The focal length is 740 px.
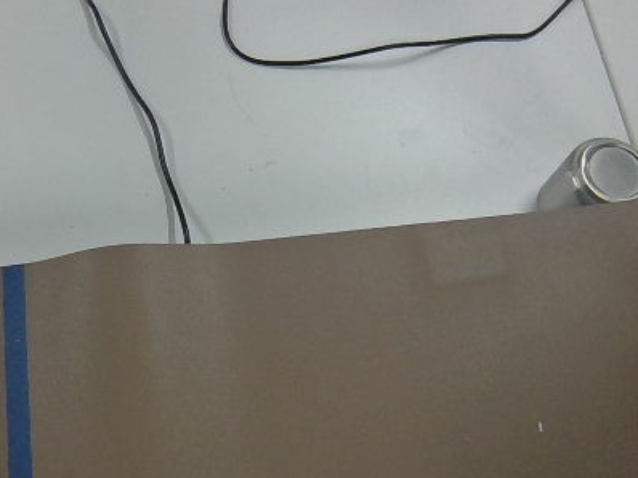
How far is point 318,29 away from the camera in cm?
56.0

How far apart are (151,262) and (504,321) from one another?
175 mm

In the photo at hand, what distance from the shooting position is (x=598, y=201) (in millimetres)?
473

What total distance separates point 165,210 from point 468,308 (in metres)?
0.216

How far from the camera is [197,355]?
13.51 inches

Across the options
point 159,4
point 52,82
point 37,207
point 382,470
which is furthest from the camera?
point 159,4

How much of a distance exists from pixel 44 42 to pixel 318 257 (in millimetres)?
287

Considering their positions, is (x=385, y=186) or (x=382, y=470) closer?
(x=382, y=470)

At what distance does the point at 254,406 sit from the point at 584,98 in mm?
369

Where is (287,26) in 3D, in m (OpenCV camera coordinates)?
(-0.023, -0.155, 0.558)

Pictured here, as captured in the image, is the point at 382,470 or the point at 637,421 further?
the point at 637,421

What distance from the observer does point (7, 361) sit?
0.331 metres

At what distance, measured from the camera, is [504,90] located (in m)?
0.560

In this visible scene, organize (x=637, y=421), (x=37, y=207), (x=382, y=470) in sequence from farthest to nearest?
(x=37, y=207), (x=637, y=421), (x=382, y=470)

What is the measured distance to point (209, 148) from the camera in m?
0.509

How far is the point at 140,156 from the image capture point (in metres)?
0.499

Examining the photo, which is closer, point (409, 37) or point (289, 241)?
point (289, 241)

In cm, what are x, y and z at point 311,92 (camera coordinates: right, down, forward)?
(-0.5, -10.4, 53.8)

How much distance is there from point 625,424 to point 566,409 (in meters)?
0.030

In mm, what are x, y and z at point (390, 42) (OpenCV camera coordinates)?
(52, -144, 564)

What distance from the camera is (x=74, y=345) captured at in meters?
0.337

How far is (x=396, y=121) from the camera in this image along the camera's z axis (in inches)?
21.14

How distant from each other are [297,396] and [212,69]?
11.03 inches
